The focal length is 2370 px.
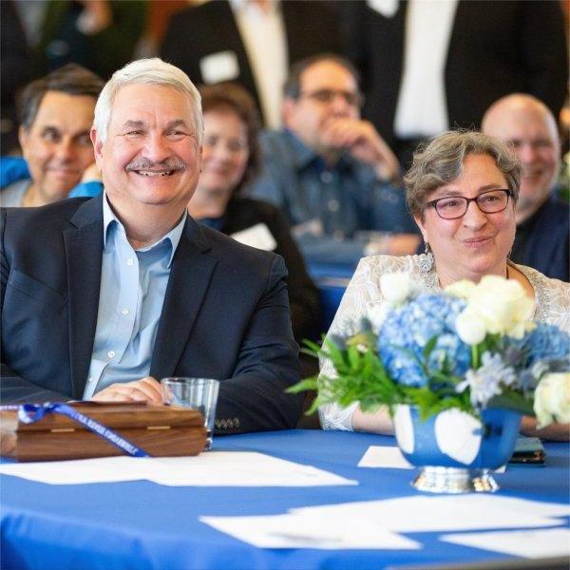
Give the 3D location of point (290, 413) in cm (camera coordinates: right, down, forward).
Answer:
(1, 31, 561)

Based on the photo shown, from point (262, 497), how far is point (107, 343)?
202 centimetres

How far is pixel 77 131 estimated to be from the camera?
9074 millimetres

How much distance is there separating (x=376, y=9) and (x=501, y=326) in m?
10.7

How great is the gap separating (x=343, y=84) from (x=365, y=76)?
1582 mm

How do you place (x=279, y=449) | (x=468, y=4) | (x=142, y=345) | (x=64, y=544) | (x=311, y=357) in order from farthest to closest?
(x=468, y=4)
(x=311, y=357)
(x=142, y=345)
(x=279, y=449)
(x=64, y=544)

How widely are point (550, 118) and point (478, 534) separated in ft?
24.4

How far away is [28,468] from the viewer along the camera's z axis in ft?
14.2

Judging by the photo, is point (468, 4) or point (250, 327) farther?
point (468, 4)

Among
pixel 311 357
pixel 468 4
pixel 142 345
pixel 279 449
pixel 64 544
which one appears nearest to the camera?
pixel 64 544

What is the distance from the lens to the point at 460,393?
3.93 metres

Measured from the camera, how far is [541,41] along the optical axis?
1363 centimetres

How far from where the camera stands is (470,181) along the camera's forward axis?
6323mm

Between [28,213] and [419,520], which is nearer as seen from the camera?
[419,520]

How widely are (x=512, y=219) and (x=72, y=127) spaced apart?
9.82 feet

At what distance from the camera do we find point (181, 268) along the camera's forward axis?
601 cm

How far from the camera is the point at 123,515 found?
11.7ft

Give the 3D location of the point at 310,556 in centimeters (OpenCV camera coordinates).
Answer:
(3, 37, 319)

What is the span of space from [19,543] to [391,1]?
1089cm

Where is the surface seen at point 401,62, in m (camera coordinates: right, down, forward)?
(0.71, -1.35, 14.33)

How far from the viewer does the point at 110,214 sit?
608 centimetres

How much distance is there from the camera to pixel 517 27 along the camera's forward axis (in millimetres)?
13678

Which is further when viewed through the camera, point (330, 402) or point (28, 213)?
point (28, 213)
